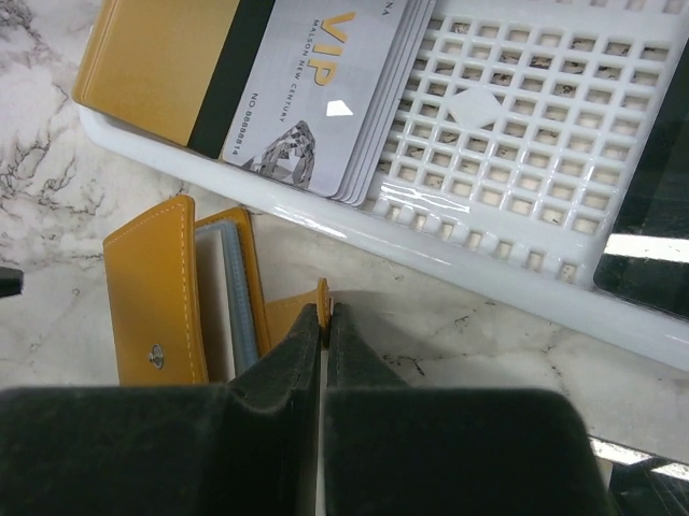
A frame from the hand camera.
[INFO] the card holder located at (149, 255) distance from fingertips (centimetres): 6.4
[INFO] the white basket located at (501, 206) sideways correction (centimetres; positive means right): +5.5
[INFO] axial distance tip to the white basket located at (501, 206) (centimetres): 1.7
